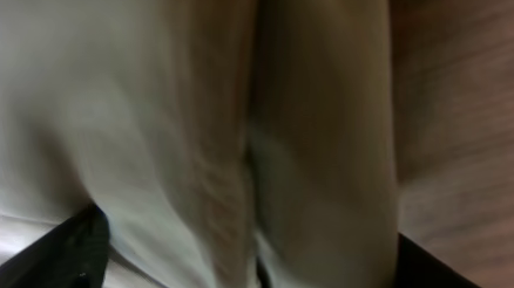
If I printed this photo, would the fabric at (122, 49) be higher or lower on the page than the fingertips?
Higher.
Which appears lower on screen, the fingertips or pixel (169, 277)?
Pixel (169, 277).
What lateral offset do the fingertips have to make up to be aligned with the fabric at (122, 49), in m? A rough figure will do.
Left: 0.02 m.
